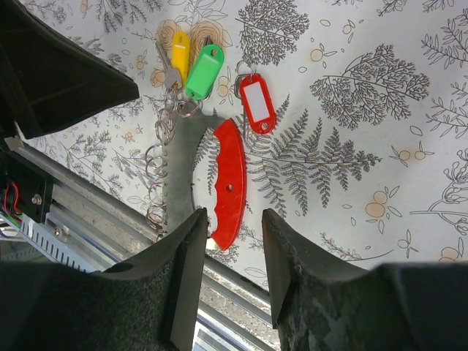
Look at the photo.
> Which is horizontally closer to the right edge of the image, the red tag located at (254, 89) or the yellow-tagged key located at (180, 43)? Return JSON.
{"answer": "the red tag"}
> To correct an aim that landed on the red tag located at (254, 89) when the yellow-tagged key located at (180, 43) was the target, which way in the image should it move, right or left? Return JSON.
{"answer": "left"}
